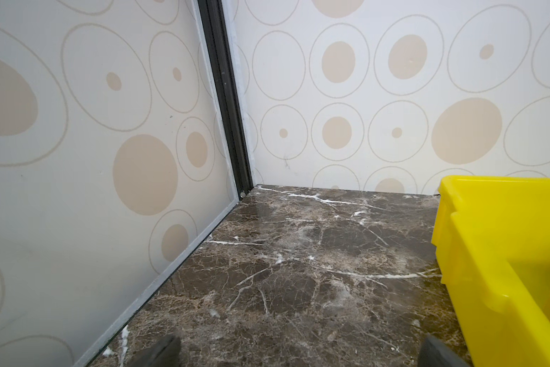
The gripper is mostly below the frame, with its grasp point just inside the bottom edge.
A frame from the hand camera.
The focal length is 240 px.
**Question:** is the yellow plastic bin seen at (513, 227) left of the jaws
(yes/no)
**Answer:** no

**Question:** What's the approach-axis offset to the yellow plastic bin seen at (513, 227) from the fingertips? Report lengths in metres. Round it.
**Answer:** 0.17

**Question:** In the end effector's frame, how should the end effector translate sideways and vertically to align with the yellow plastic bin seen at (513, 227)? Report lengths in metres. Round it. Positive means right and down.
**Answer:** 0.25, 0.05

